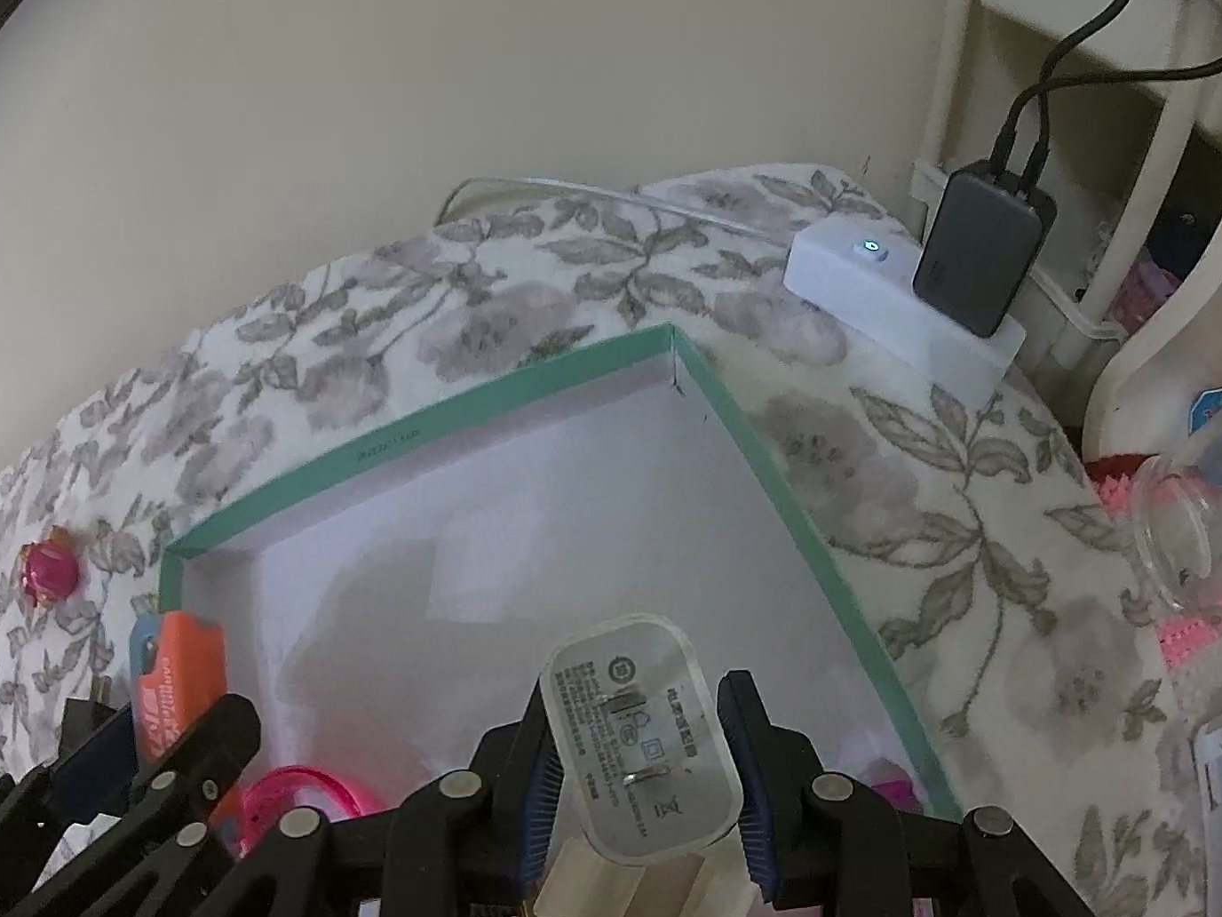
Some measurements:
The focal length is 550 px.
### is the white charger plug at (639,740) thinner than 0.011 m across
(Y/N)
N.

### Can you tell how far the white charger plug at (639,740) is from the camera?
Somewhere near 8.6 cm.

